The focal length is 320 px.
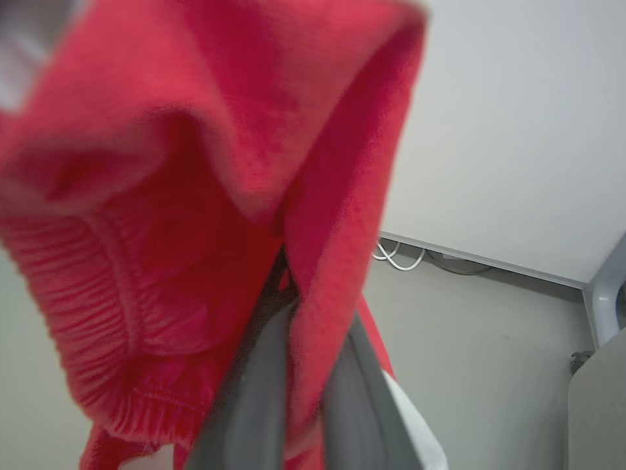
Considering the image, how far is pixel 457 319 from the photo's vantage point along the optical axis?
0.680 m

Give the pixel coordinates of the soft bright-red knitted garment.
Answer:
(167, 215)

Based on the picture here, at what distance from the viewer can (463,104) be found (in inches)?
21.07

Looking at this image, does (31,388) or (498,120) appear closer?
(498,120)

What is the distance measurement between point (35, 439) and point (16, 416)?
75mm

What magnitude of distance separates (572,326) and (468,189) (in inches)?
14.39

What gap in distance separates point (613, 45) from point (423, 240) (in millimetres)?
457

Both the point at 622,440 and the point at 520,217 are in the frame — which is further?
the point at 520,217

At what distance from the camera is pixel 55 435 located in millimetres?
535

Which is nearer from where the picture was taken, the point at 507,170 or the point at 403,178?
the point at 507,170

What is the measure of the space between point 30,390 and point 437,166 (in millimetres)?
918

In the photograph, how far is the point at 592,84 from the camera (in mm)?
443

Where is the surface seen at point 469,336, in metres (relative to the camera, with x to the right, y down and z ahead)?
(0.319, 0.207, 0.648)

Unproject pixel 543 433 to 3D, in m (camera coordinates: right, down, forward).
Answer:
(0.378, 0.325, 0.509)

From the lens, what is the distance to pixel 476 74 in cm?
50.0

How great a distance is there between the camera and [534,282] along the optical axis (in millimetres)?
742

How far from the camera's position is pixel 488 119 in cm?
53.2

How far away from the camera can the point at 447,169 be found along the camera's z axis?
0.617 metres
